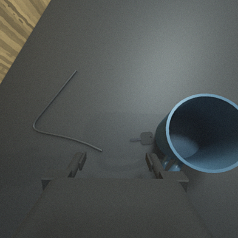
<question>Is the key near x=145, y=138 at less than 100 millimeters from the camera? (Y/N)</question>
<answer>N</answer>
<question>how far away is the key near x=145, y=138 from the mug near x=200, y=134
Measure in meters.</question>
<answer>~0.099 meters</answer>
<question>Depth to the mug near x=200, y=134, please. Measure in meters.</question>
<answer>~0.242 meters</answer>
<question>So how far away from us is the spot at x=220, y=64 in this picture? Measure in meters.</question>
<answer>~0.263 meters</answer>
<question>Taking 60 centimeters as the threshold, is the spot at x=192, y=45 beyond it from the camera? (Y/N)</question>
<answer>N</answer>
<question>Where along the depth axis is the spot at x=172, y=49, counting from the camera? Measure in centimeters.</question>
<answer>~28.4 centimeters</answer>
